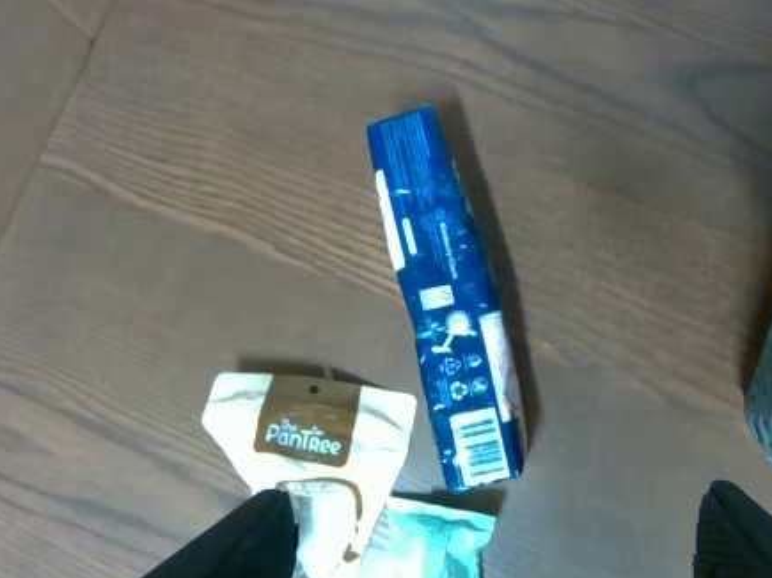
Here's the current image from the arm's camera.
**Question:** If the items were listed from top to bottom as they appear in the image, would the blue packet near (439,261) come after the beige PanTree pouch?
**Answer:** no

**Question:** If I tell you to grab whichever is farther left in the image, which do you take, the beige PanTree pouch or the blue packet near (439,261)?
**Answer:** the beige PanTree pouch

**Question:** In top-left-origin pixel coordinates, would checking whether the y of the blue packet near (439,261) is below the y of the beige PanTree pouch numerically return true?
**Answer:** yes

